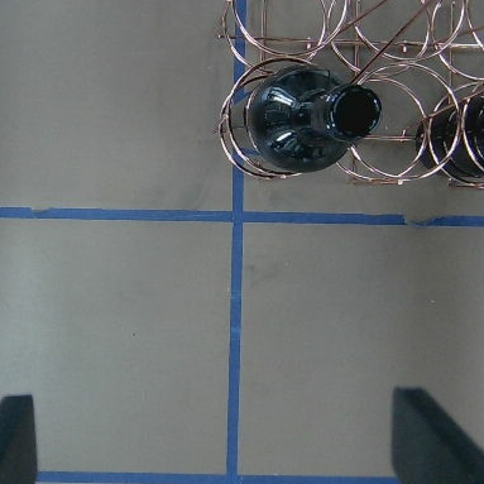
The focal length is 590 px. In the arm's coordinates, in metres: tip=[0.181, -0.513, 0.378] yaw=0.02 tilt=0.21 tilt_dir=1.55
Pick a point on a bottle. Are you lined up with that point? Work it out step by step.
Bottle: pixel (302, 118)
Going straight down, the gripper lands at: (178, 291)
Offset right in the picture ≈ 0.073 m
Offset up in the picture ≈ 0.117 m
Picture right, in the arm's axes = (cos(yaw), sin(yaw)) = (cos(0.02), sin(0.02)) = (1.000, 0.020)
Picture up, in the arm's axes = (-sin(yaw), cos(yaw)) = (-0.020, 1.000)
Move = offset right · picture right + offset up · picture up = 0.073 · (1.000, 0.020) + 0.117 · (-0.020, 1.000) = (0.071, 0.118) m
New position = tip + move = (0.181, -0.513) + (0.071, 0.118) = (0.252, -0.395) m
Length of the move = √(0.071² + 0.118²) = 0.138 m
Lined up (within 0.02 m)? 0.138 ≥ 0.02, so no
